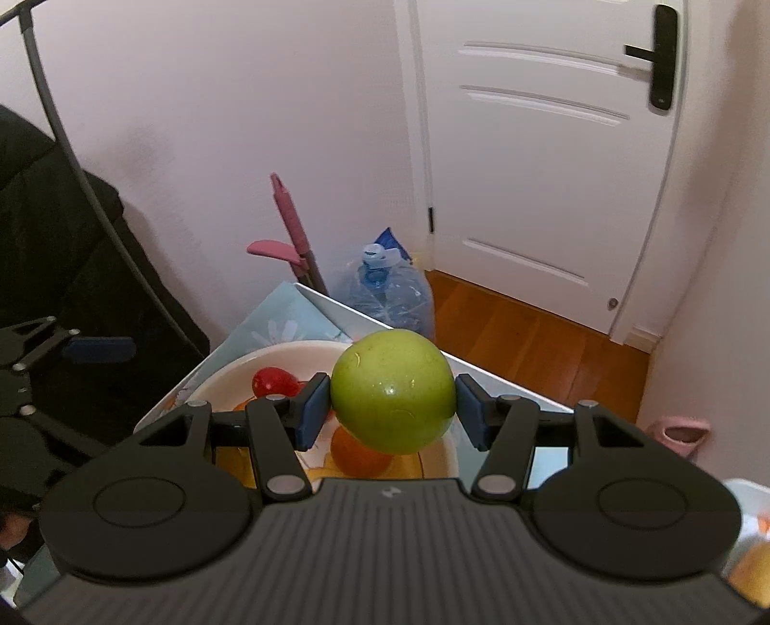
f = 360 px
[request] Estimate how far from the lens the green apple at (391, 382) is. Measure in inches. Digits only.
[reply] 4.6
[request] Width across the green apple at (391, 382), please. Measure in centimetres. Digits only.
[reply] 4.4
